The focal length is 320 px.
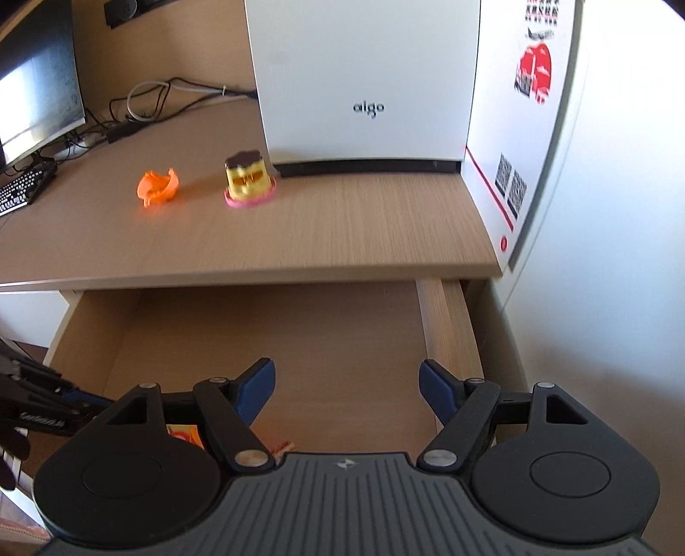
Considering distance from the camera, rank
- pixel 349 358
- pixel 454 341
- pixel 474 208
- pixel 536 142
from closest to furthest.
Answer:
pixel 536 142
pixel 454 341
pixel 474 208
pixel 349 358

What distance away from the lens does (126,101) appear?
0.521m

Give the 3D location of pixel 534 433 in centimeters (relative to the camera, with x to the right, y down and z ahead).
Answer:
(4.2, 3.1, 6.1)

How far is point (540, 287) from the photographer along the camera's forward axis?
184 millimetres

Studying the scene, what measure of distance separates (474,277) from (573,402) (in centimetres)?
18.2

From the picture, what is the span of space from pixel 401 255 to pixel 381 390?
0.136 meters

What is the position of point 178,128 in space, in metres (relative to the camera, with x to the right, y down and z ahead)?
(-0.331, -0.329, 0.493)

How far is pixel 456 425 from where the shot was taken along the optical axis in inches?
2.75

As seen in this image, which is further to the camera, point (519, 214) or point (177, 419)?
point (519, 214)

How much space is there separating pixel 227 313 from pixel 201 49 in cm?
57.2

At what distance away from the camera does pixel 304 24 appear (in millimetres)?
194

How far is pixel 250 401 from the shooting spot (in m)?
0.105

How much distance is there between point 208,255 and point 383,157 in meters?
0.192

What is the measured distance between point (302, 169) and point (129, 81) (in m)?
0.617

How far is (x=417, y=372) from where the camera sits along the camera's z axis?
1.025 feet

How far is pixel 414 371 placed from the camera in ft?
1.024

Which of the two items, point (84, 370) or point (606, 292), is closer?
point (606, 292)

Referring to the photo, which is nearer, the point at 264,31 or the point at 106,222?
the point at 264,31

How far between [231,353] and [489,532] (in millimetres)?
329

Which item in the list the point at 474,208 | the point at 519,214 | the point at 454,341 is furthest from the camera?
the point at 474,208

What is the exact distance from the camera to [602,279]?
12.1 centimetres

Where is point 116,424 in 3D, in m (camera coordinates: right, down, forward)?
(-0.062, 0.033, 0.063)

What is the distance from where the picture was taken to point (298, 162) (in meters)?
0.304
